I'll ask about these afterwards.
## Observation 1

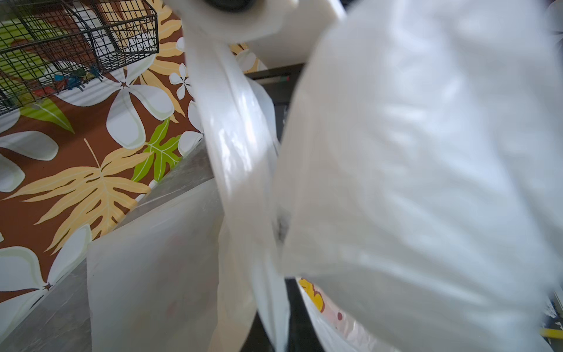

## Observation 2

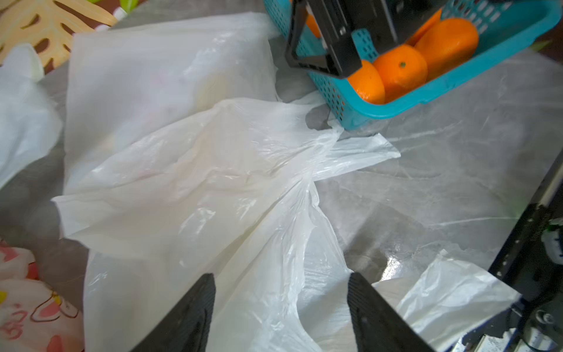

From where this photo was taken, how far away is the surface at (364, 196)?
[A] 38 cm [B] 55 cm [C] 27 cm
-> C
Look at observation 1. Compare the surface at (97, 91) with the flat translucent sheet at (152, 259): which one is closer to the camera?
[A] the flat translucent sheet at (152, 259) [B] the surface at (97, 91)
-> A
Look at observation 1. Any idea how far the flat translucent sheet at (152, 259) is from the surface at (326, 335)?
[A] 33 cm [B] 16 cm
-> A
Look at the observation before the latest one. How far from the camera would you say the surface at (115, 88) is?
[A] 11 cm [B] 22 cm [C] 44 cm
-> C
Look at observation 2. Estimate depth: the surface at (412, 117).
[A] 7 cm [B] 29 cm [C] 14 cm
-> B
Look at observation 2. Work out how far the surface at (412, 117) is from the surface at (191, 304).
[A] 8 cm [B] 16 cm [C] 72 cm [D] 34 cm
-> D
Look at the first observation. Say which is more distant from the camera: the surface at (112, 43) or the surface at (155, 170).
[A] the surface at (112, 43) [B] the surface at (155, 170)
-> B
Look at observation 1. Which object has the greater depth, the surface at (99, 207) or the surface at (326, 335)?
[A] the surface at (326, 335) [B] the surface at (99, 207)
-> B
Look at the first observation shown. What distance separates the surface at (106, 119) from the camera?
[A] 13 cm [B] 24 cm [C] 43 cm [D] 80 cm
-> C
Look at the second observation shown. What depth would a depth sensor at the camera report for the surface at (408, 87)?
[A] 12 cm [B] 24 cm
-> B
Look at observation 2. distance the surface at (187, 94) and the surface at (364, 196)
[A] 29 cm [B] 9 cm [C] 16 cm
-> A
